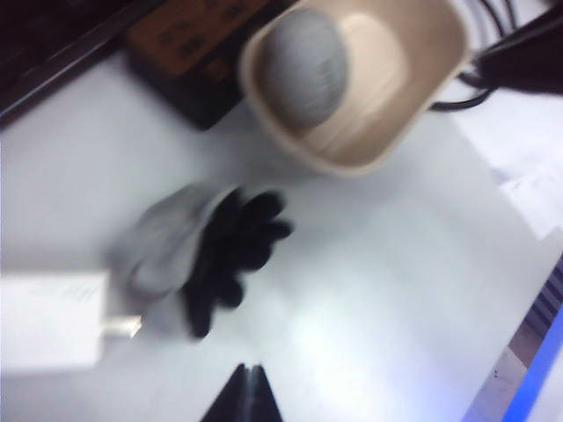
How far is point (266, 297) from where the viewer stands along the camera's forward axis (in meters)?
0.254

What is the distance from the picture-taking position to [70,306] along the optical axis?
0.190 m

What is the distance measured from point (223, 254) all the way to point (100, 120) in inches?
5.01

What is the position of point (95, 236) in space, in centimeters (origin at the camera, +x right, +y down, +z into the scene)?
(-11.2, 1.4, 23.2)

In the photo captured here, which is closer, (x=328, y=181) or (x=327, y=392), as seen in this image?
(x=327, y=392)

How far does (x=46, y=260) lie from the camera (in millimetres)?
220

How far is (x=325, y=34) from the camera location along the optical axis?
24.3 centimetres

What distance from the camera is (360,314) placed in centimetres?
27.1

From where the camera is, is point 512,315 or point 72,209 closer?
point 72,209

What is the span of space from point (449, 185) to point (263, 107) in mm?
181

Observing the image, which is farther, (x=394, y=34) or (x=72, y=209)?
(x=394, y=34)

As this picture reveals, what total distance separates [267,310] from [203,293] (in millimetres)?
71

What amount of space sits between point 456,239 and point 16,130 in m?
0.313

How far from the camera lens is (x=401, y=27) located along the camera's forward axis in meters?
0.338

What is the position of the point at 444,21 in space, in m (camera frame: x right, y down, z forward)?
(0.122, -0.150, 0.316)

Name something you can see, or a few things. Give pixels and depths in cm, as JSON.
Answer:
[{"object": "octopus", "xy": [207, 250], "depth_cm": 18.7}]

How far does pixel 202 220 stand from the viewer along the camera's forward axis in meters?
0.190

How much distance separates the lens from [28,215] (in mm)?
225
